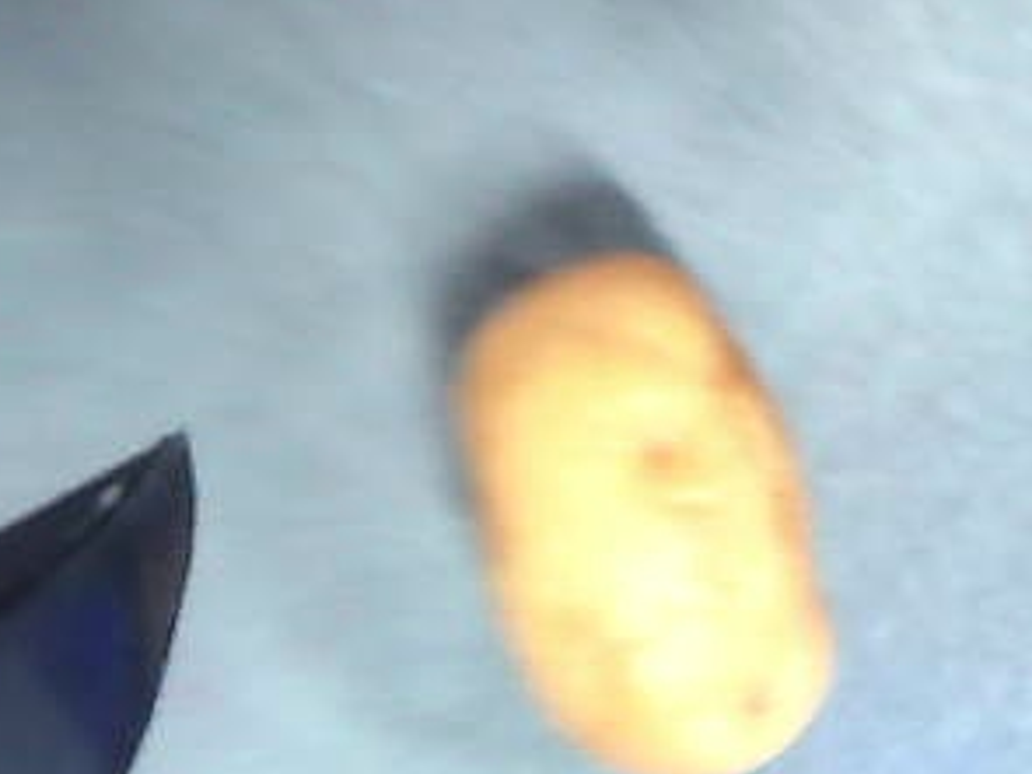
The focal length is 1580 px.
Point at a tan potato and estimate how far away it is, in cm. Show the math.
Position in the image: (627, 450)
Opposite edges: (486, 554), (797, 489)
Size in pixels = √((797 − 486)² + (554 − 489)²) = 318 px
Actual size ≈ 5.7 cm
Distance = focal length × actual size / size in pixels = 1580 × 5.7 / 318 = 28.3 cm
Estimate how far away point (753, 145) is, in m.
0.321
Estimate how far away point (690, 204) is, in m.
0.319
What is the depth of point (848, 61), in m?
0.324
